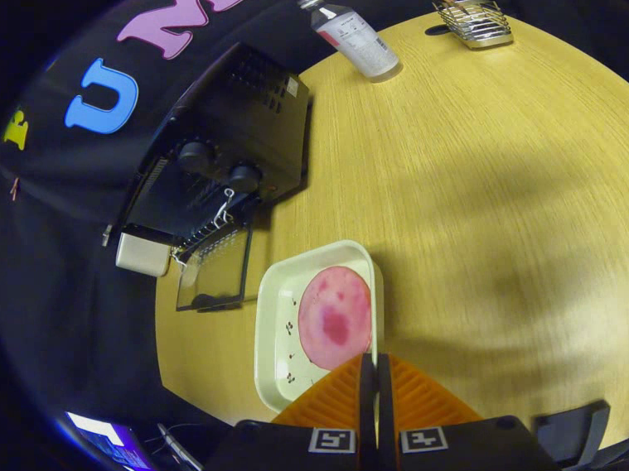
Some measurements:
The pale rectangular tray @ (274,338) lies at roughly 0.24 m from the camera.
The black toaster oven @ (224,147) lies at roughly 0.26 m from the camera.
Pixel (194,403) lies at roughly 0.44 m from the camera.
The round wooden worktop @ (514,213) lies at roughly 0.16 m from the camera.
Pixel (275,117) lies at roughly 0.30 m from the camera.
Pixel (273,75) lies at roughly 0.32 m from the camera.
